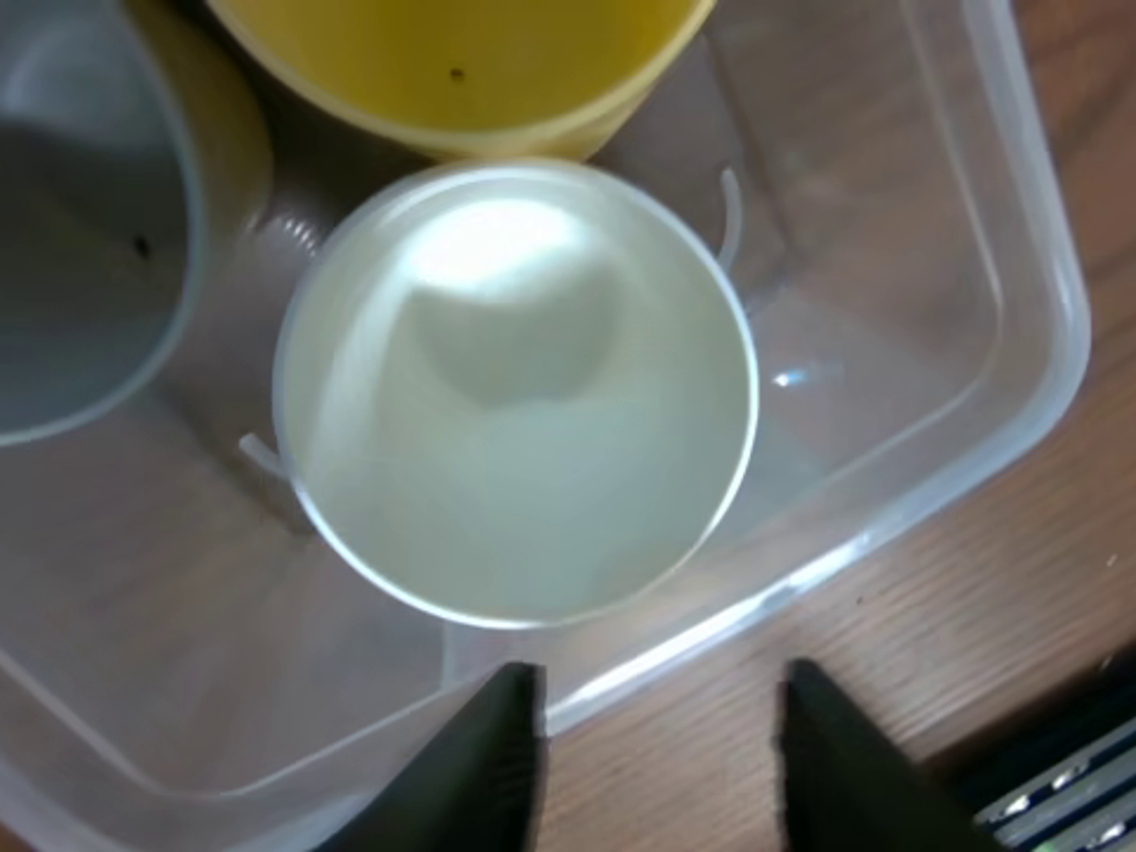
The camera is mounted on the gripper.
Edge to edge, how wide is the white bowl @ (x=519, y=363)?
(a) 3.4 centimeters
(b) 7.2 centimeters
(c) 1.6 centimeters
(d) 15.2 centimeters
b
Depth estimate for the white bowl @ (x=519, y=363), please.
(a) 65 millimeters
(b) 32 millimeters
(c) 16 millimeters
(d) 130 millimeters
d
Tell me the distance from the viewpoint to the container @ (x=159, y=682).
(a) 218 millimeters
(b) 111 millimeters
a
